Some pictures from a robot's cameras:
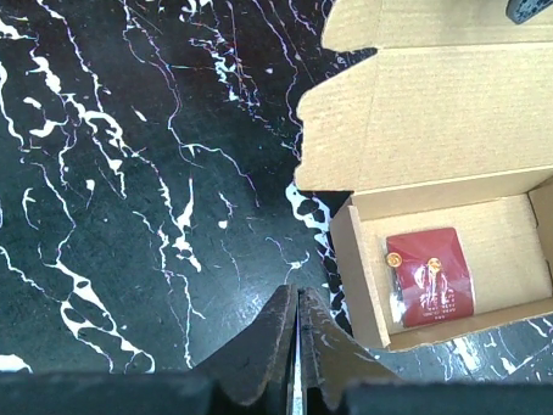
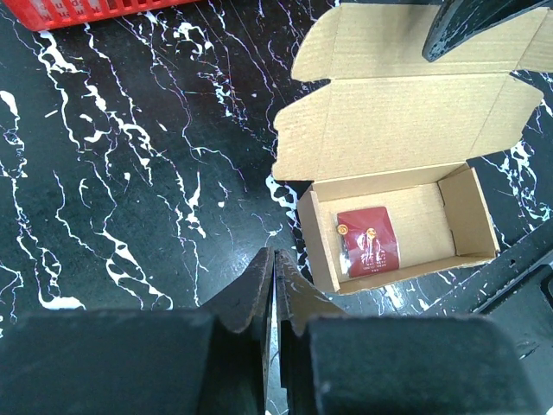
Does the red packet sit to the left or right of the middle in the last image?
right
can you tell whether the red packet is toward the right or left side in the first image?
right
